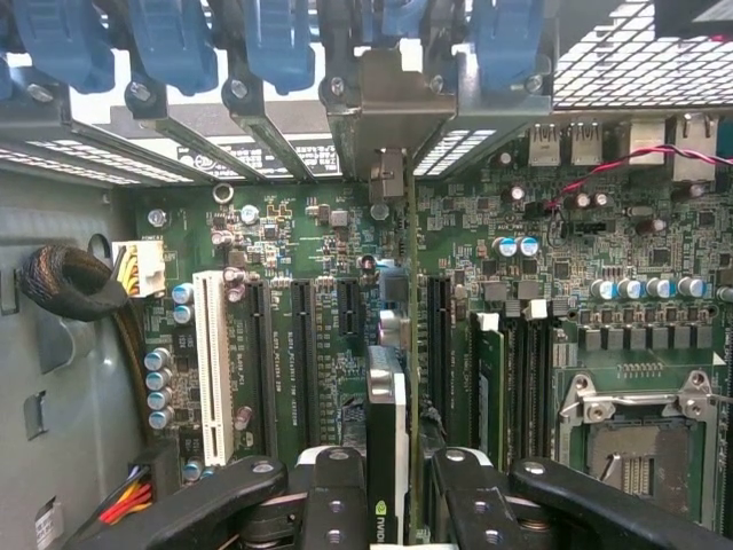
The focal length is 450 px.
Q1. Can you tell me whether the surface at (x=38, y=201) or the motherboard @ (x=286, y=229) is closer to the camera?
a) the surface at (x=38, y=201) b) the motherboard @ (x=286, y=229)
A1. a)

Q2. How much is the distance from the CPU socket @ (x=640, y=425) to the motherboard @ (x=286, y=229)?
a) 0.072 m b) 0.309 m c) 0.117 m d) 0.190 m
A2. d)

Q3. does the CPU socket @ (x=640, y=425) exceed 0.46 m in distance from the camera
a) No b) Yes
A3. a)

